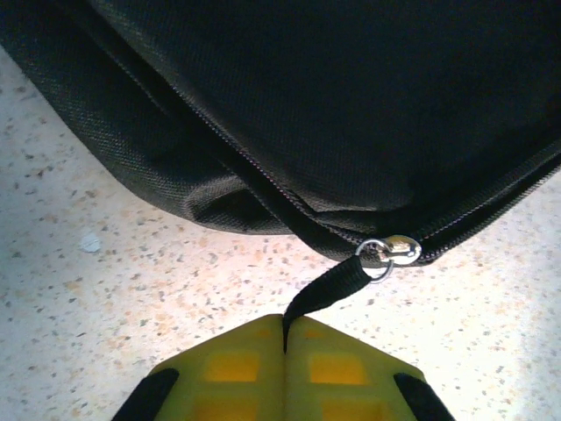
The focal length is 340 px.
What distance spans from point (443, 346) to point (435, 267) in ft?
0.160

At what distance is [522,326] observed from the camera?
0.219 metres

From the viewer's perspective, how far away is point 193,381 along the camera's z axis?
0.197ft

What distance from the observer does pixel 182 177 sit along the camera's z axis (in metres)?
0.116

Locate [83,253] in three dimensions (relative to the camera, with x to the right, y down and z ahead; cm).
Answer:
(-8.0, 1.8, 13.8)

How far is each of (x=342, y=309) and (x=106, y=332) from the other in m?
0.111

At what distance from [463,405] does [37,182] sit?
257 millimetres

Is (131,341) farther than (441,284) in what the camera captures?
No

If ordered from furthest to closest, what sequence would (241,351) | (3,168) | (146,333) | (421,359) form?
1. (421,359)
2. (146,333)
3. (3,168)
4. (241,351)

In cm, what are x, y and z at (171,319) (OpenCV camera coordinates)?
(-4.8, 4.9, 15.1)

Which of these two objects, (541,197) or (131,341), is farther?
(541,197)

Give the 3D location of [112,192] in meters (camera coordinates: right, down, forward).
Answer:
(-0.069, -0.007, 0.140)

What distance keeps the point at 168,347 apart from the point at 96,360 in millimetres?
29

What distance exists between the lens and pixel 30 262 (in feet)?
0.435

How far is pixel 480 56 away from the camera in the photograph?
15.2 cm

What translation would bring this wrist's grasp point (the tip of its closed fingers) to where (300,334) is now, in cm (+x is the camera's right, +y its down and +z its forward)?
(0.3, -0.6, -1.5)

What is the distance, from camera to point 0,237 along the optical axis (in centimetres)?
12.9

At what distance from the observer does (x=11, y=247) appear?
13.0cm

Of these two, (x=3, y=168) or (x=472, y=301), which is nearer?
(x=3, y=168)

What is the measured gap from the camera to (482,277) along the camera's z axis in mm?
205

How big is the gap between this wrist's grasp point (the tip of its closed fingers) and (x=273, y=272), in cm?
7.1

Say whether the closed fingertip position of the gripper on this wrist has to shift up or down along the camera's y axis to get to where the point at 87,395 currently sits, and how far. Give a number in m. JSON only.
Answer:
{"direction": "down", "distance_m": 0.044}

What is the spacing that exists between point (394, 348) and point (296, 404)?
0.508ft

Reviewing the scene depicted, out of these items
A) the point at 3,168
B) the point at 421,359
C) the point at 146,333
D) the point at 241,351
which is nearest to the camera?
the point at 241,351

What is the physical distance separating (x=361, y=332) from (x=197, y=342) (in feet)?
0.280

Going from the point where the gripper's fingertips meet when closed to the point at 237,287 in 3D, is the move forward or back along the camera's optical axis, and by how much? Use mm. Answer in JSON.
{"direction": "forward", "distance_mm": 66}

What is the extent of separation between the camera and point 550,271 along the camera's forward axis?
0.732ft
